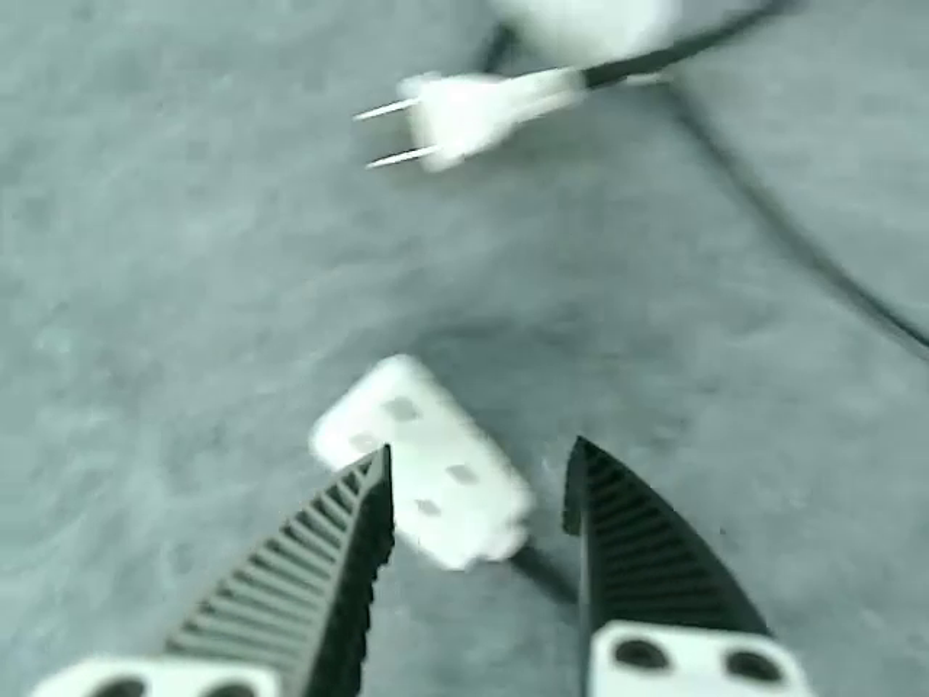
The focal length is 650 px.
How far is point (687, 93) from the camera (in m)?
0.19
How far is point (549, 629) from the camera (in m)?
0.18
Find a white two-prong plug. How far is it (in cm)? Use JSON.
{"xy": [462, 115], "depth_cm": 16.5}
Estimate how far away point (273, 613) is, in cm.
8.2
